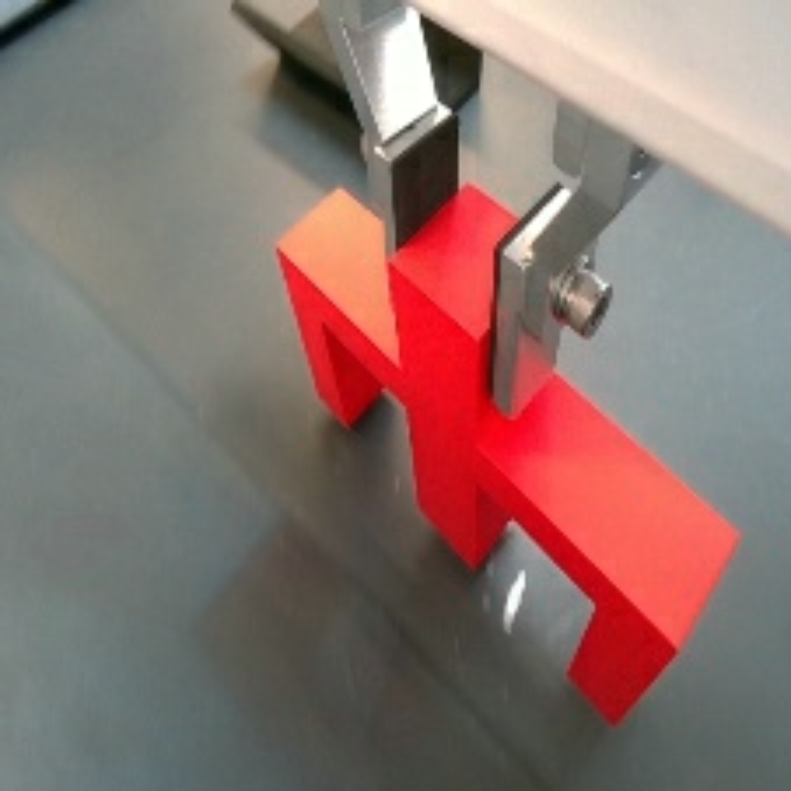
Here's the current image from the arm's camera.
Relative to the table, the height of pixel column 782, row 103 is 17.1 cm.
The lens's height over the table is 20.7 cm.
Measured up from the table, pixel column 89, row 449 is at 0.0 cm.
